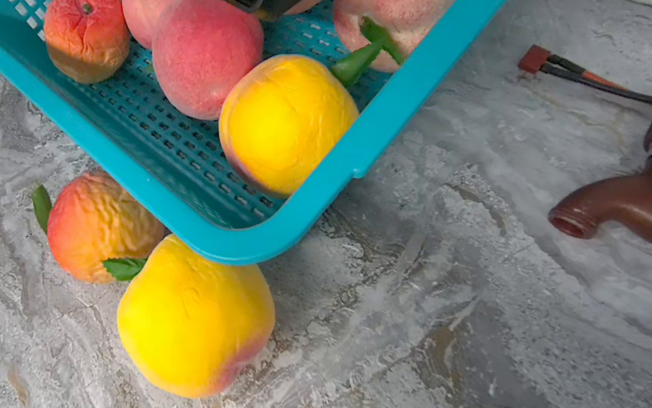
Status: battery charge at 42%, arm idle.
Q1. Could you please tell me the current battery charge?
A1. 42%

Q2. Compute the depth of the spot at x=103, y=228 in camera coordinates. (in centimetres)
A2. Around 24.5 cm

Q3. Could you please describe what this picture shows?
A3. Several peach-like fruits sit in and beside a teal plastic basket on a grey marbled surface, with a brown spout-like object and a cable connector at the right.

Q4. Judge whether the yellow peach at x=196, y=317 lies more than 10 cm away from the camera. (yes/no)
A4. Yes

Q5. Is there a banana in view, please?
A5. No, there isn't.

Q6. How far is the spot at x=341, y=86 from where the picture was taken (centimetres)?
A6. Around 26.0 cm

